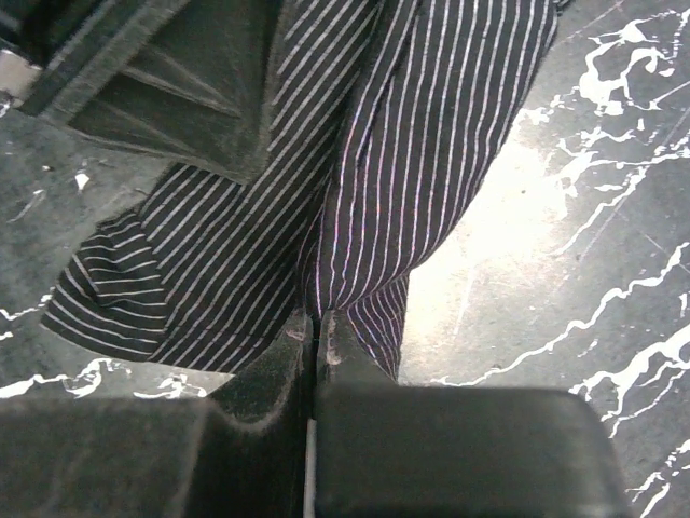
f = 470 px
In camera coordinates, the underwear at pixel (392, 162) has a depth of 18.6 cm.
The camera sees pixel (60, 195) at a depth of 18.9 cm.
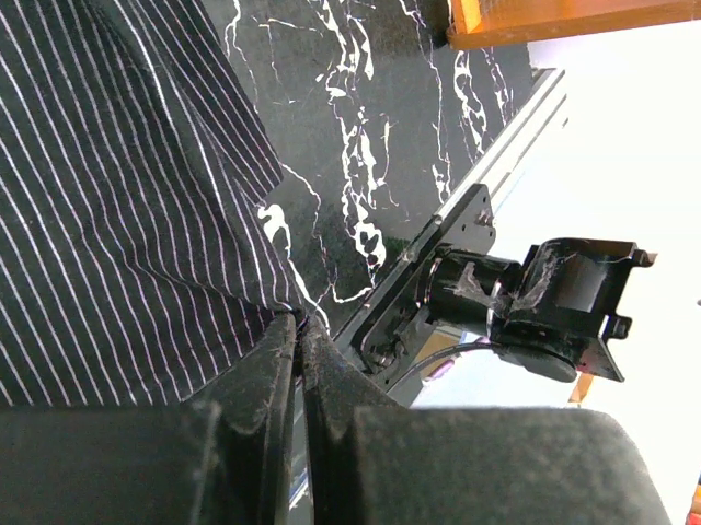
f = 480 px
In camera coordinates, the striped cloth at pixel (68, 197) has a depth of 17.6 cm.
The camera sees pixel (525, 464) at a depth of 3.2 cm.
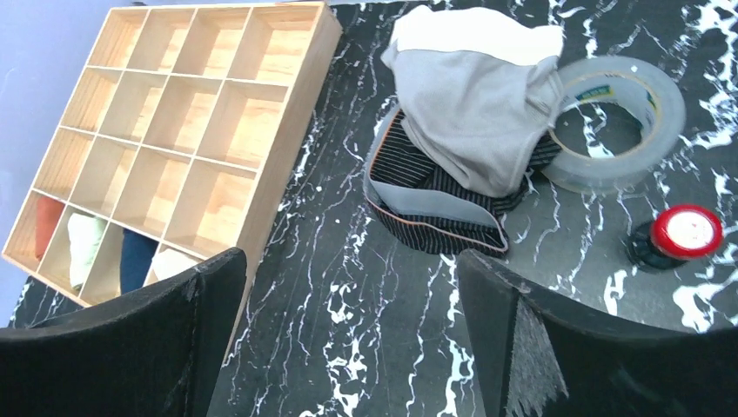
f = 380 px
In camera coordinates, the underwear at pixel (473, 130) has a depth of 32.7 cm.
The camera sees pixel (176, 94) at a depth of 53.9 cm.
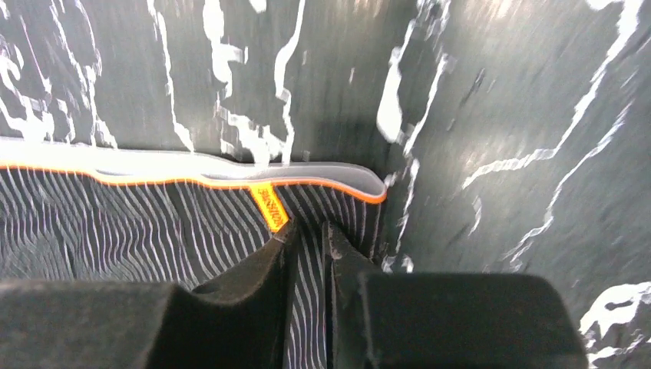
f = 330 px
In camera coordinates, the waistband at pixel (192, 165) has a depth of 15.5 cm.
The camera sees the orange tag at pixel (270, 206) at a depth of 15.3 cm.
